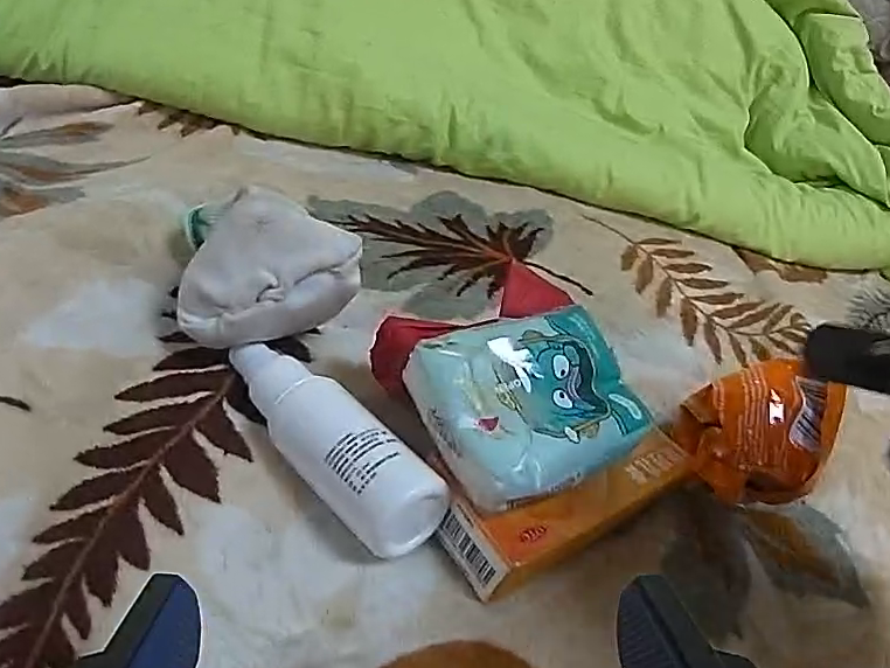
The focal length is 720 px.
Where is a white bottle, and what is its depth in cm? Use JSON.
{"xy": [338, 468], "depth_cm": 20.2}
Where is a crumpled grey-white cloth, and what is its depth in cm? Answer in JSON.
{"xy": [266, 269], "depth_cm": 23.0}
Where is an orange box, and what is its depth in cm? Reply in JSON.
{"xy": [556, 522], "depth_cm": 21.2}
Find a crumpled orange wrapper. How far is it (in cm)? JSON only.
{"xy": [767, 433], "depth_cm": 23.3}
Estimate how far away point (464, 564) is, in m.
0.210
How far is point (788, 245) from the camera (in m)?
0.514
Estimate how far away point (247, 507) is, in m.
0.210
